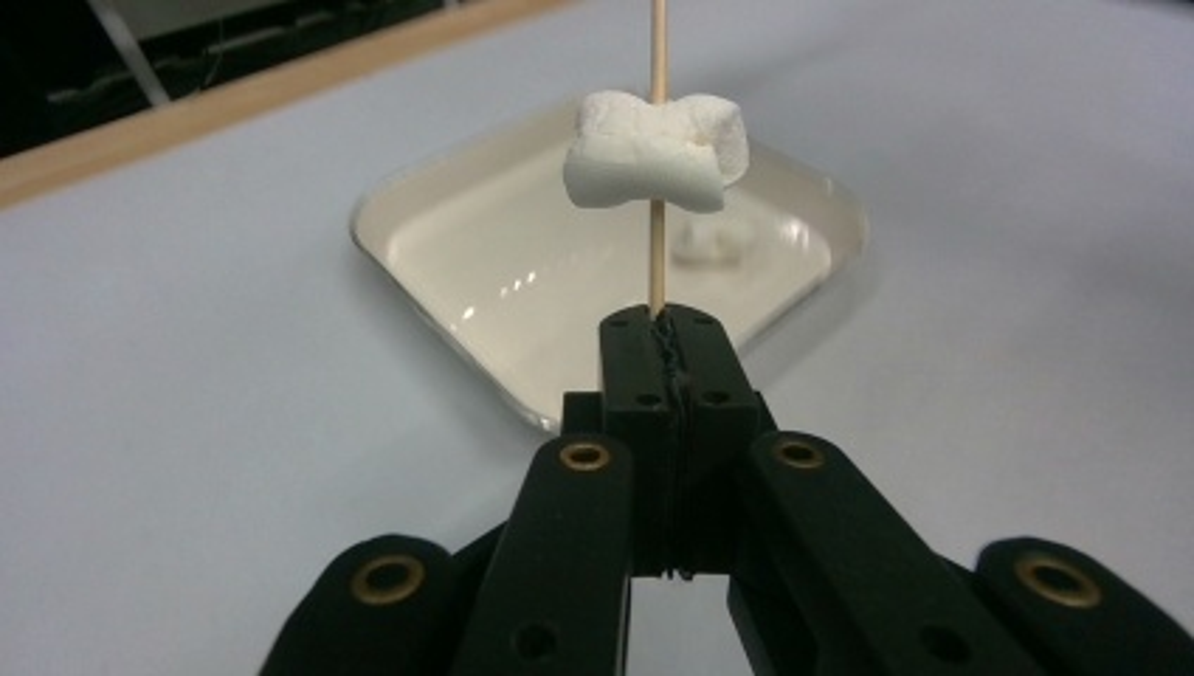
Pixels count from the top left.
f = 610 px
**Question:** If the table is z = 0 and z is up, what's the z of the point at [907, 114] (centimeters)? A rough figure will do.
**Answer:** 0 centimeters

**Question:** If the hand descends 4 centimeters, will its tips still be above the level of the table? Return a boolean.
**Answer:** true

